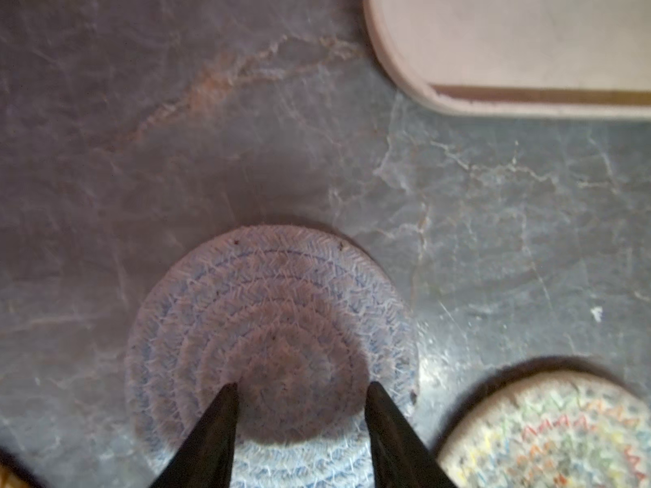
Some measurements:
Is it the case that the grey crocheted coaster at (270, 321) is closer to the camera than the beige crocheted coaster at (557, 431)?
yes
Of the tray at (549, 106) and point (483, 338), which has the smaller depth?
the tray at (549, 106)
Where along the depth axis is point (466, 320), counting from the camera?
0.110 m
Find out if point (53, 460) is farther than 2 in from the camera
yes
